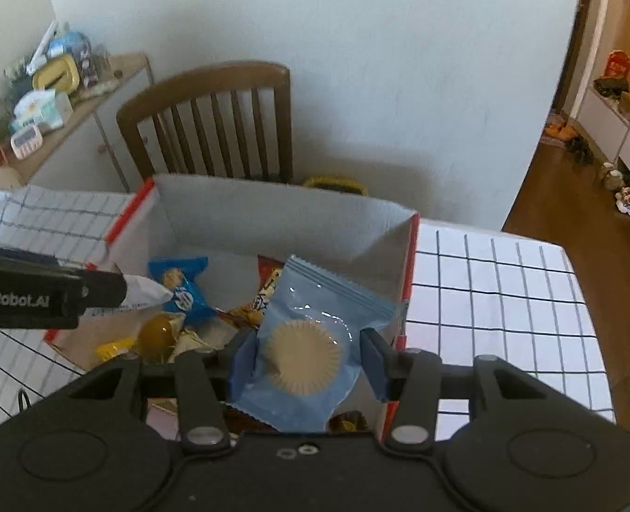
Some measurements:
What depth would a depth sensor at the camera report for the point at (308, 240)? No need to be exact.
I'd estimate 14 inches.
Which is farther away in this picture, the point at (153, 410) or the point at (119, 374)?
The farther one is the point at (153, 410).
The point at (385, 185) vs the point at (531, 243): is the first one nearer the camera?
No.
Please report the distance between the lens and the point at (65, 342). No need to be exact.
It's 9 inches away.
Say the depth of the point at (400, 124). No need to be exact.
Its depth is about 40 inches.
Roughly how far is the point at (153, 410) from the point at (385, 185) in the actual scene? No need to be exact.
roughly 43 inches
Now find how far the point at (65, 342) is from the point at (400, 124). No need to be exact.
Roughly 41 inches in a straight line.
